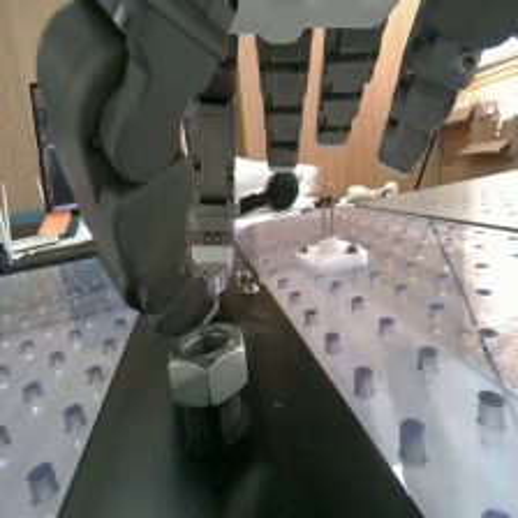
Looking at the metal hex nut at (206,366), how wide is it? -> 0.018 m
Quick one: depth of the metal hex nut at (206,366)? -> 0.071 m
